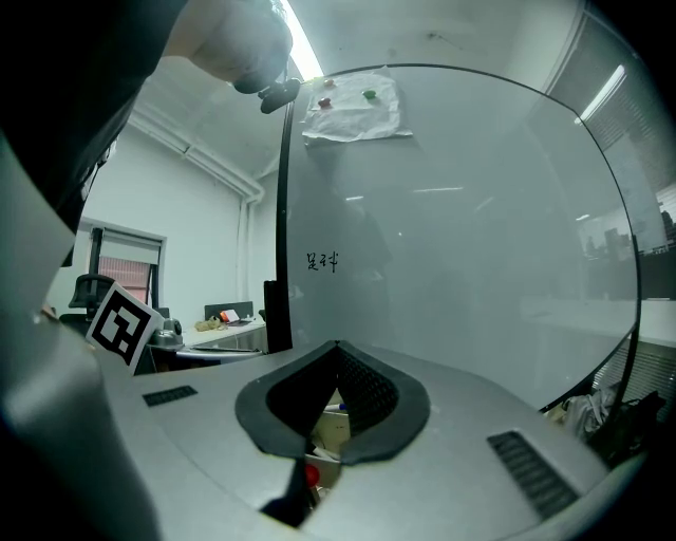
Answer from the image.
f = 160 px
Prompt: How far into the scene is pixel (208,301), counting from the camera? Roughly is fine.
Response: 182 cm.

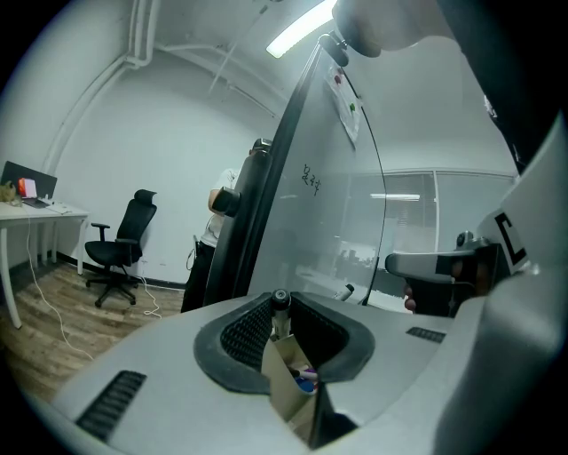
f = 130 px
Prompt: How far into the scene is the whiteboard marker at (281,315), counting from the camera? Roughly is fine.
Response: 10 cm.

